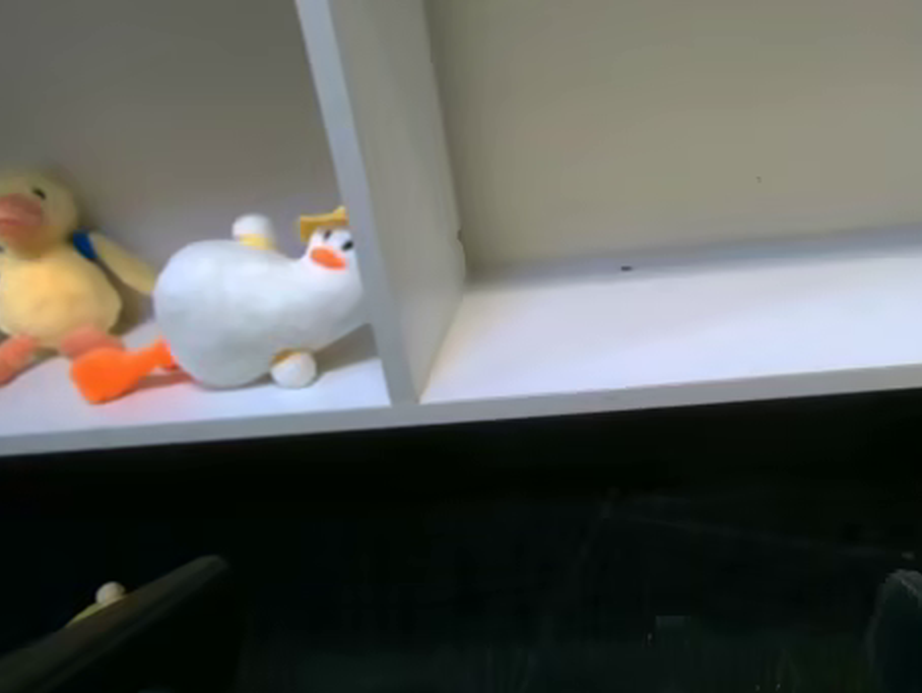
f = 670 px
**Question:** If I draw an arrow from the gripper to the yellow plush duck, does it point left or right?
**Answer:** left

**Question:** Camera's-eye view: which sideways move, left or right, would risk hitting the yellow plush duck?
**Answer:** left

